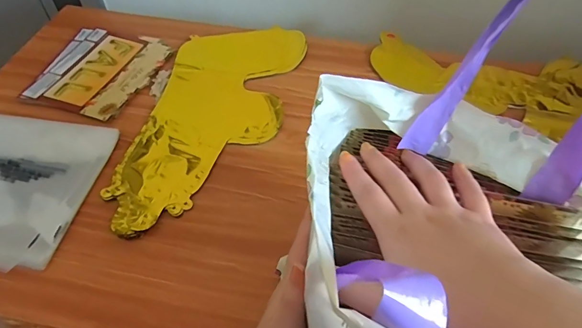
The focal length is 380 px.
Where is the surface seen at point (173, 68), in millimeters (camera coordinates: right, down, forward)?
(-196, -158, 626)

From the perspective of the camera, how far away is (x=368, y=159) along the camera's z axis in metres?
0.311

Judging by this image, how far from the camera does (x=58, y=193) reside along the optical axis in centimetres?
47.4

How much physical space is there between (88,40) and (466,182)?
664 millimetres

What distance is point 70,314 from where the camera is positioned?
1.279 feet

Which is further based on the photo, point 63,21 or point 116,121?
point 63,21

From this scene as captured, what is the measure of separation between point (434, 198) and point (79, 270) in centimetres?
37.7

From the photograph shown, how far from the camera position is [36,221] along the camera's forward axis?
1.469ft

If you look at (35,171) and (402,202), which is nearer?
(402,202)

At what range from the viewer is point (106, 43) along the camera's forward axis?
65.8 centimetres

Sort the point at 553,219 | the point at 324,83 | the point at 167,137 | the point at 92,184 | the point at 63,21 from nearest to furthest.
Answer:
1. the point at 324,83
2. the point at 553,219
3. the point at 92,184
4. the point at 167,137
5. the point at 63,21

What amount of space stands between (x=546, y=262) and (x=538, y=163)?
72 mm

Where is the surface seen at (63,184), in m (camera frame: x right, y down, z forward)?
(-0.290, 0.027, 0.483)

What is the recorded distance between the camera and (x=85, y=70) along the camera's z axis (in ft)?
2.028

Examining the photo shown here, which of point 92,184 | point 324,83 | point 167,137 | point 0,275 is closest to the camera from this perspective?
point 324,83

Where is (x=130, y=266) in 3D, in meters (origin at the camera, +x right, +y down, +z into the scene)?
(-0.180, 0.116, 0.425)

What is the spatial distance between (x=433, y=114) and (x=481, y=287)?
0.463ft

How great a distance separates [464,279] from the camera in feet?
0.702

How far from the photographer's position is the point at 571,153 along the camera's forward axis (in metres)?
0.266

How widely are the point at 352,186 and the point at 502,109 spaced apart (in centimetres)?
42.0

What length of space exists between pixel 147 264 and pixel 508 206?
1.212 feet

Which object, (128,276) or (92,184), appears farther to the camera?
(92,184)

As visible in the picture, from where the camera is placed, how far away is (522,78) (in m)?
0.633
